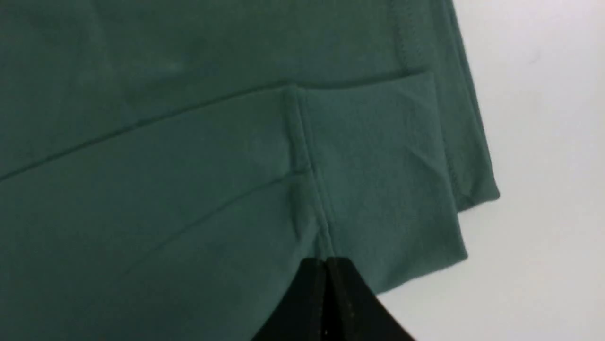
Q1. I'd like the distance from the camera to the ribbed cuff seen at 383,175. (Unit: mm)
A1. Approx. 194 mm

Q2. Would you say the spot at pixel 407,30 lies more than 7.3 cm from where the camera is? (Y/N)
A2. Y

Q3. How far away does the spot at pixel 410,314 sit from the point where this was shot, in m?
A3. Approx. 0.209 m

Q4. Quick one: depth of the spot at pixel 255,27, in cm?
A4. Approx. 18.1 cm

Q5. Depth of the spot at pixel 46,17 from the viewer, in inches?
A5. Approx. 7.1 in

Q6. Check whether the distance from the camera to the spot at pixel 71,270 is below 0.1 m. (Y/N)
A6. N

